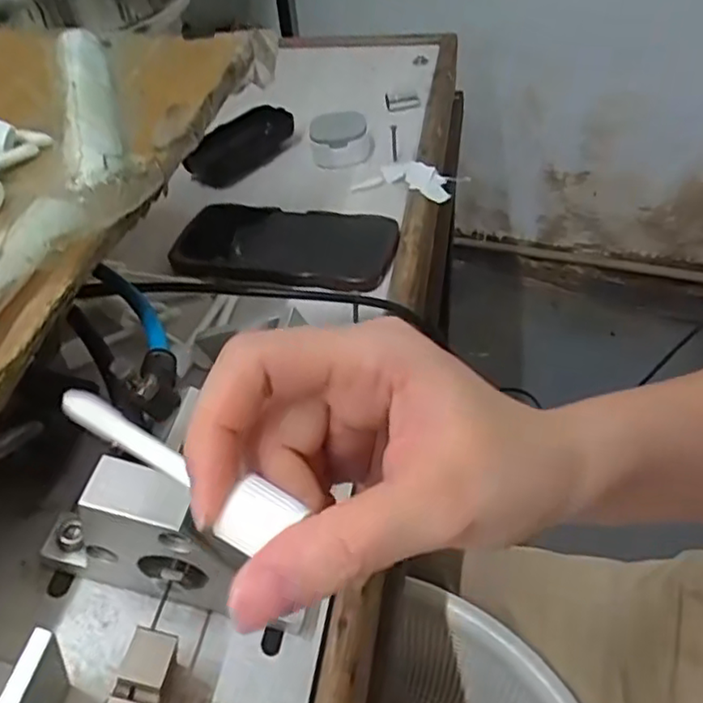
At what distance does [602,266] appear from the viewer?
1487 millimetres

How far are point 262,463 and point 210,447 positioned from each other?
2.0 cm

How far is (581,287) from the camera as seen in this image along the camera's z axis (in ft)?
5.027

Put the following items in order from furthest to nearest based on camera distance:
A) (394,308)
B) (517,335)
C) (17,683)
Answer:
(517,335) > (394,308) > (17,683)

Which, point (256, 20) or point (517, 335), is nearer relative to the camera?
point (256, 20)

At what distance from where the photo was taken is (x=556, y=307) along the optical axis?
5.156ft

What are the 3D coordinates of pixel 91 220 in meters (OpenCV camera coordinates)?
(-0.109, -0.055, 0.270)

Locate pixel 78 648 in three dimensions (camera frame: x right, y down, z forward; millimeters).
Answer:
(-106, 115, 251)

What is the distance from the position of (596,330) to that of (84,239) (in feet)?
4.469

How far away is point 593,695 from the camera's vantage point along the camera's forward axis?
0.411m

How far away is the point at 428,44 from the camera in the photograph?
763 millimetres

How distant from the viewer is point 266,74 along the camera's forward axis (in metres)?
0.404

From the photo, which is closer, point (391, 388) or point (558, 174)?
point (391, 388)

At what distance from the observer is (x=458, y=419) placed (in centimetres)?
17.9

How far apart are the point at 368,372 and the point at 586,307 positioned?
1.478m

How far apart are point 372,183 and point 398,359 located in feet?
1.349

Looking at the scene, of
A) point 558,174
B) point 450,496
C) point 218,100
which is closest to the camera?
point 450,496

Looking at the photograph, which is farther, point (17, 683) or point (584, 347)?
point (584, 347)

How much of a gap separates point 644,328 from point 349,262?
47.58 inches

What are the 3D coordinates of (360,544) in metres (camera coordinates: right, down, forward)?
(0.002, 0.045, 0.151)

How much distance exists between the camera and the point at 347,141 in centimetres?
57.9

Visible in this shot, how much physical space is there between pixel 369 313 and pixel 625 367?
1.252m
